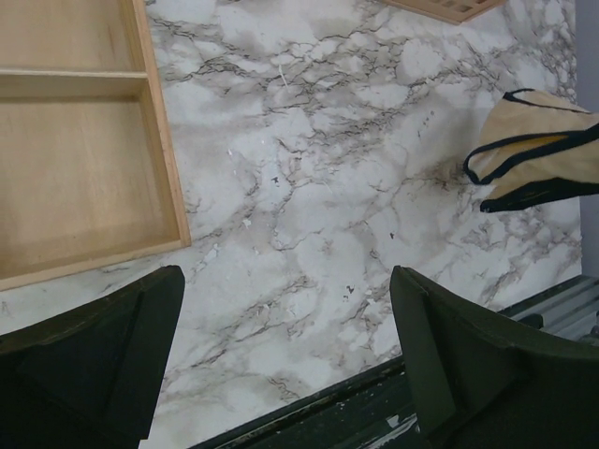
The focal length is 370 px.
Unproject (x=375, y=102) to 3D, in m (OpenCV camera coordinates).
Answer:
(0.077, -0.134, 0.387)

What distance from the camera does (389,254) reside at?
405 millimetres

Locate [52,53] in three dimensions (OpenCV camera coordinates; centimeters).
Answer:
(-16.2, -11.4, 23.6)

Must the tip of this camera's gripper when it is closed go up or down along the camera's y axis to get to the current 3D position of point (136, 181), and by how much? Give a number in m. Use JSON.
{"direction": "up", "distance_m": 0.053}

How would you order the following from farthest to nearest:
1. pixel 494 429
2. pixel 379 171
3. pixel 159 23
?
pixel 379 171, pixel 159 23, pixel 494 429

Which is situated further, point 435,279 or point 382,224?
point 435,279

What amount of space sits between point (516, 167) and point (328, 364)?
0.834 feet

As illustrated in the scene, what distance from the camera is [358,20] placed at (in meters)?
0.371

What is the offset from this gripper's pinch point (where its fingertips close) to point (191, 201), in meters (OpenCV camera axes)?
(-0.082, -0.041, 0.142)

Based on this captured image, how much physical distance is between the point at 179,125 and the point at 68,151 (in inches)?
3.09

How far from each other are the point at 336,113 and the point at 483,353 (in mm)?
318

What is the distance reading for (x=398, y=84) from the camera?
15.82 inches

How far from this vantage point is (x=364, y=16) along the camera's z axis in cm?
37.5

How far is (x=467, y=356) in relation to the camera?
8.1cm

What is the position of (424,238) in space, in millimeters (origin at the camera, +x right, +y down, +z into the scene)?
(144, 12, 433)

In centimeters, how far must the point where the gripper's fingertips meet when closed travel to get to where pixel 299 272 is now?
19.8

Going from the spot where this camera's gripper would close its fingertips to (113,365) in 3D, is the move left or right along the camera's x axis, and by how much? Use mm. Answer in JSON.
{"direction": "left", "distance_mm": 42}

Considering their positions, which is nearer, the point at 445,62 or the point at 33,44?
the point at 33,44

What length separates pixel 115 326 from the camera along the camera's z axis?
0.094m

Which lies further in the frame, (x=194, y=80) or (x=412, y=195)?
(x=412, y=195)

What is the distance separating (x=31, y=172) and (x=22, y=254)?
53 millimetres

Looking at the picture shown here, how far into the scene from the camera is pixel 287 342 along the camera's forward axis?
1.123 ft

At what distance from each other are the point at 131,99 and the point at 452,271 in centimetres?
39.9

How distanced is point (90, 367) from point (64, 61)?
0.238m

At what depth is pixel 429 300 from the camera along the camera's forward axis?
105 mm

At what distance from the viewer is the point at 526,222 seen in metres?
0.548

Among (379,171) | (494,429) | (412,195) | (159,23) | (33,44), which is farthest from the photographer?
(412,195)
